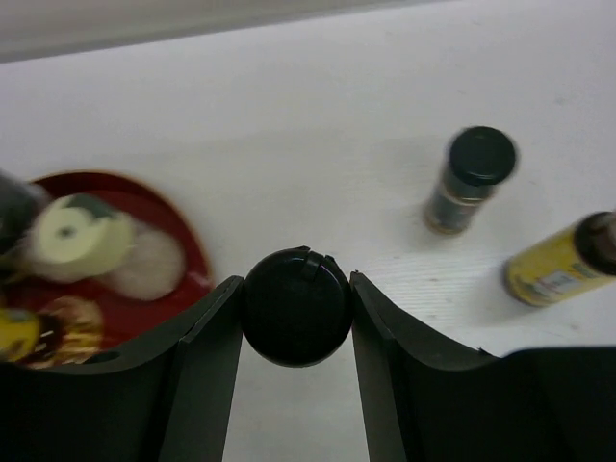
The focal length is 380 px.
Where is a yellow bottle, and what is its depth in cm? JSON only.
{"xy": [570, 264], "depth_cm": 21.2}
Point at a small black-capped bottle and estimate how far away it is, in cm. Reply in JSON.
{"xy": [482, 156], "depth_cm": 22.5}
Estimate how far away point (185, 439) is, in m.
0.078
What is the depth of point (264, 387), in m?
0.298
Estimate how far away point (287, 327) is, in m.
0.128
